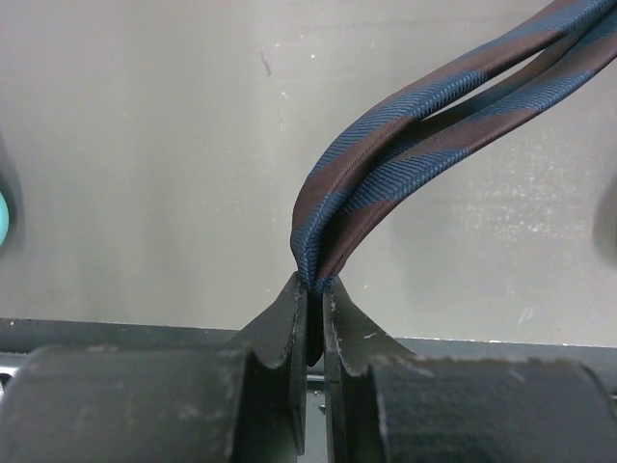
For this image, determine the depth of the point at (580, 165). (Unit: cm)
20.4 centimeters
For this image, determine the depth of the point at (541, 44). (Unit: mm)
108 millimeters
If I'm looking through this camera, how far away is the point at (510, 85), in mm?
114 millimeters
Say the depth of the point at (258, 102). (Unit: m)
0.226 meters
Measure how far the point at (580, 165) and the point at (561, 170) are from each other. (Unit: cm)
1.0 centimeters
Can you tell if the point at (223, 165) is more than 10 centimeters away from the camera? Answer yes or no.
yes
